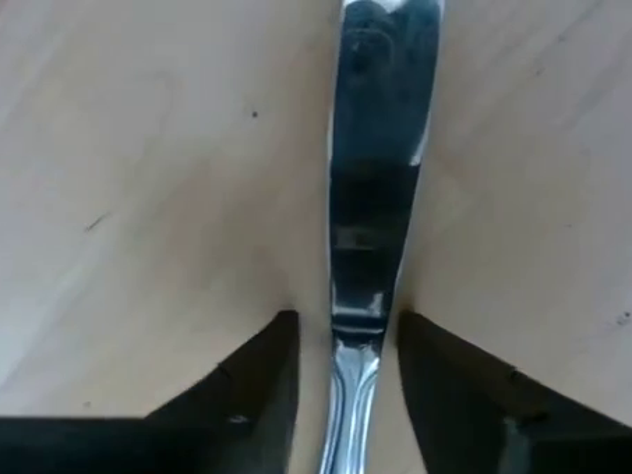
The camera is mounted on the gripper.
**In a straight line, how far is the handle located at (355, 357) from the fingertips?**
about 14 millimetres

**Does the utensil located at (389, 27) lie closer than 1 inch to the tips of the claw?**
no

